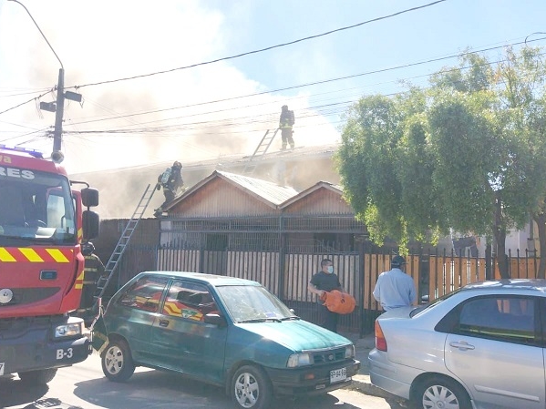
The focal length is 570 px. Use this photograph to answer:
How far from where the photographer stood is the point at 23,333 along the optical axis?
6.09 meters

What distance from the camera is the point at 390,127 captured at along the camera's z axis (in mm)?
8724

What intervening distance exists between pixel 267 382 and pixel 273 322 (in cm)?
106

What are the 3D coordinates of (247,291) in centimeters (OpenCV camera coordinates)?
(-34, 118, 771)

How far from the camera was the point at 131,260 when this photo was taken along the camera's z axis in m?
15.4

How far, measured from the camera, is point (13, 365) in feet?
19.3

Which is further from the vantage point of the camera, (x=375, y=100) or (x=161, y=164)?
(x=161, y=164)

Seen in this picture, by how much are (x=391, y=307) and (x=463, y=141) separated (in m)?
2.79

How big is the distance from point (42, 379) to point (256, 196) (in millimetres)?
6956

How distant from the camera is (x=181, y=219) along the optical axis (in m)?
14.6

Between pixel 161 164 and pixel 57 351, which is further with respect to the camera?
pixel 161 164

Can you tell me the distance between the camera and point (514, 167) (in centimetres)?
725

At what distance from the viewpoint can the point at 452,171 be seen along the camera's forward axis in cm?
729

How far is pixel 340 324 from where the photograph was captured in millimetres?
11351

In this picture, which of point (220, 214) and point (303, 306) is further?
point (220, 214)

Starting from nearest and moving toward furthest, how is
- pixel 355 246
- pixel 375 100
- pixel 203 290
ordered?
1. pixel 203 290
2. pixel 375 100
3. pixel 355 246

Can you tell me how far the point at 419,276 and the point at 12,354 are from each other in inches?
275

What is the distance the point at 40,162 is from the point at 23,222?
2.72 feet

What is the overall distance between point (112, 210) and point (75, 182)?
22472mm

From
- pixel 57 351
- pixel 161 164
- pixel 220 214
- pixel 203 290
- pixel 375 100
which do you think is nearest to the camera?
pixel 57 351

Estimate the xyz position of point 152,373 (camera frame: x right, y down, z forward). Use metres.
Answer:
(-1.79, 2.52, 8.58)

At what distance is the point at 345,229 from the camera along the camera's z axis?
465 inches

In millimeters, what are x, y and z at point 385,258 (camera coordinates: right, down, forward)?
(2148, 1031, 10870)
